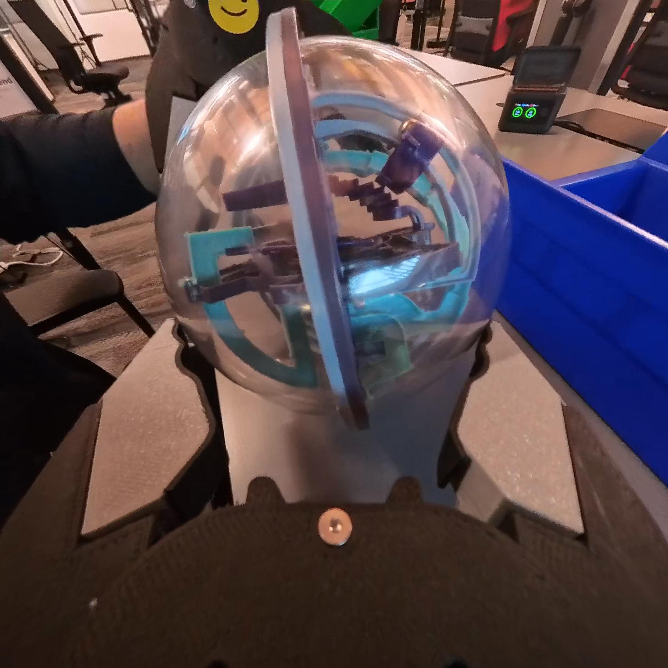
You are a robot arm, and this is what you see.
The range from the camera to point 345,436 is seventeen centimetres.
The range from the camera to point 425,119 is eight centimetres.
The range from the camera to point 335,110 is eight centimetres.
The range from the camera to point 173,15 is fourteen centimetres.
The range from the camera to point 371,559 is five centimetres.
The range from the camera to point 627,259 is twelve centimetres.
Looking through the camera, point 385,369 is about nine centimetres away.
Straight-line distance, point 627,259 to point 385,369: thirteen centimetres.
